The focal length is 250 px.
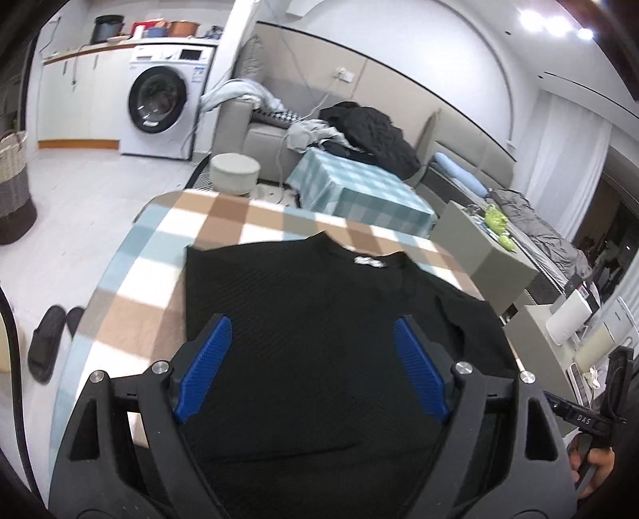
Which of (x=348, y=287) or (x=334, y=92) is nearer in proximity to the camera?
(x=348, y=287)

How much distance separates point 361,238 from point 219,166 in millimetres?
1113

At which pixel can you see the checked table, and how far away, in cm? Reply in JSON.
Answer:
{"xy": [160, 256], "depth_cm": 29.8}

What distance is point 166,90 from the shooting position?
1317 millimetres

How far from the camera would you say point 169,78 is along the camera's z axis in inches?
47.65

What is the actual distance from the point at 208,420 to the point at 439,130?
3.452 m

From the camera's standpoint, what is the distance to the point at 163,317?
9.18 inches

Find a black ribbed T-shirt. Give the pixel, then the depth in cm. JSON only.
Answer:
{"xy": [310, 304], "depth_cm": 31.7}

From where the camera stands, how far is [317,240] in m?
0.432

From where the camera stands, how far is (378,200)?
1093mm

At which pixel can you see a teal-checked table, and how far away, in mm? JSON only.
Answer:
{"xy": [358, 187], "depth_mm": 1116}

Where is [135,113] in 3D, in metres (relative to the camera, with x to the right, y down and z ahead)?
(-1.385, -1.080, 1.325)

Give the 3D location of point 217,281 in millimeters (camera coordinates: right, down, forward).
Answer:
(-117, 39, 291)

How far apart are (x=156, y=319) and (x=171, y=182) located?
1.569m

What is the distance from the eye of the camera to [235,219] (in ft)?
1.429

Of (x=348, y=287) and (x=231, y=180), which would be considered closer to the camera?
(x=348, y=287)

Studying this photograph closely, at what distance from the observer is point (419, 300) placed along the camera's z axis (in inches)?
15.74

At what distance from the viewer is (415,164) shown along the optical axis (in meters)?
1.700

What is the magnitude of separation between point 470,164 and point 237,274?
3.736 meters

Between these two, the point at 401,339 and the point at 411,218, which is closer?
the point at 401,339
